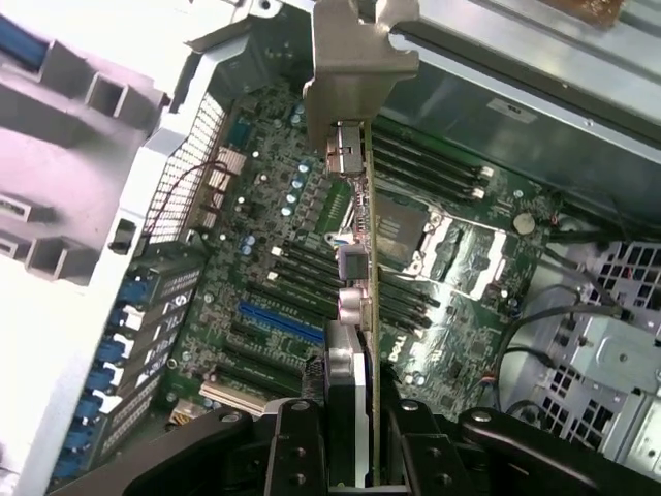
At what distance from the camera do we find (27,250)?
36.8 centimetres

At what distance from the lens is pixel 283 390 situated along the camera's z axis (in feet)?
1.24

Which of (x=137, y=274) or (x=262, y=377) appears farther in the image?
(x=262, y=377)

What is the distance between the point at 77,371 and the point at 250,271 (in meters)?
0.17

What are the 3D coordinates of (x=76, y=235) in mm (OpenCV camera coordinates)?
(-239, -17, 382)

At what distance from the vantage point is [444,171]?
36.6cm

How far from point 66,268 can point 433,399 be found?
0.35 meters

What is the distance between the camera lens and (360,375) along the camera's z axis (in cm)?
11.8

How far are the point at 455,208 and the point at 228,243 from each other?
0.685 feet

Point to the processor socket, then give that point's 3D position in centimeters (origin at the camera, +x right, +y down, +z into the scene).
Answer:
[401,234], at (6.5, -1.7, 36.9)

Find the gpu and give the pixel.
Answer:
(357, 259)

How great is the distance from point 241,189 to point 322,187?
0.07m

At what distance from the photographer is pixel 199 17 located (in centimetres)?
21.7

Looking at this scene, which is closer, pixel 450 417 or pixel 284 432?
pixel 284 432

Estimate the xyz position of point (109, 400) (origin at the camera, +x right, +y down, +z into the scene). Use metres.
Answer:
(-0.147, 0.099, 0.270)

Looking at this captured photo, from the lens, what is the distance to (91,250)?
37.9 cm

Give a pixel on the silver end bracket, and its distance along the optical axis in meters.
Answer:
(357,71), 0.101 meters

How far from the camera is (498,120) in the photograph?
0.873 ft

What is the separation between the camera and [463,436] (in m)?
0.10

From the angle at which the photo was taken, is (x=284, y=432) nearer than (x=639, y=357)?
Yes
